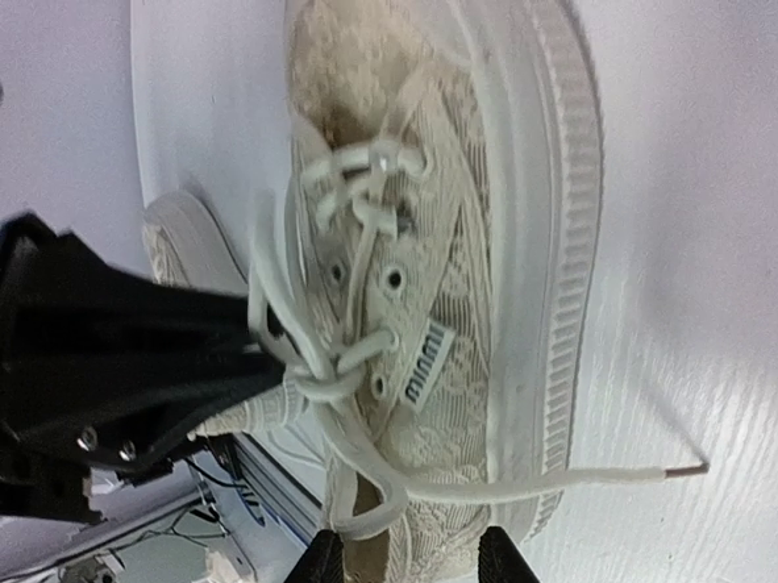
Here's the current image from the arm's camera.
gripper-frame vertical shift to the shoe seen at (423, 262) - 5 centimetres up.
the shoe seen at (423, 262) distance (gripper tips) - 7 centimetres.
